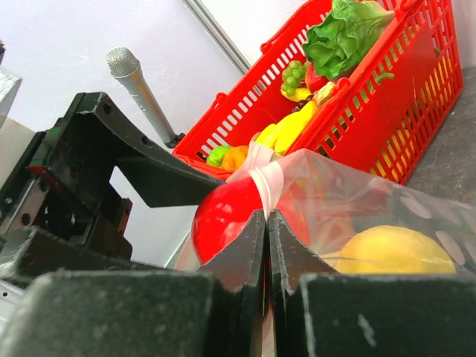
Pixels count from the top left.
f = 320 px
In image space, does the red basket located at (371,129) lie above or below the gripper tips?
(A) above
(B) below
A
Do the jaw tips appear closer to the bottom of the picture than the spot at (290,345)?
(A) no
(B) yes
A
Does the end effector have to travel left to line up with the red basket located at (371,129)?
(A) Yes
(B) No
B
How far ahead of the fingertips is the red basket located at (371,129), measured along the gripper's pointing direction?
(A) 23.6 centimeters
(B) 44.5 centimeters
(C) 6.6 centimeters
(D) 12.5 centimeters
A
